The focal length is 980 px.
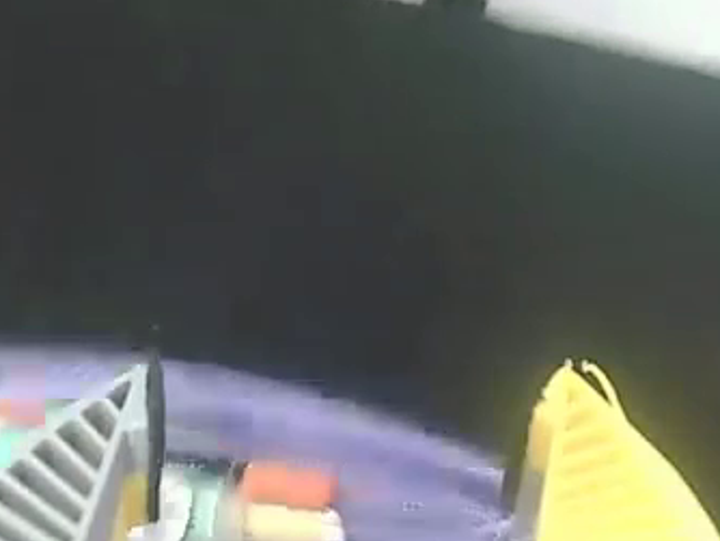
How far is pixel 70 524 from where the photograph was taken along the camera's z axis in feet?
0.350

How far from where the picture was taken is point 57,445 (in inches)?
4.55

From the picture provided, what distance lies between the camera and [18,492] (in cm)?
10.6

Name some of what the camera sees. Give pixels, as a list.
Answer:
- stationery (244, 503)

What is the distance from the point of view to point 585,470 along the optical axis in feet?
0.417
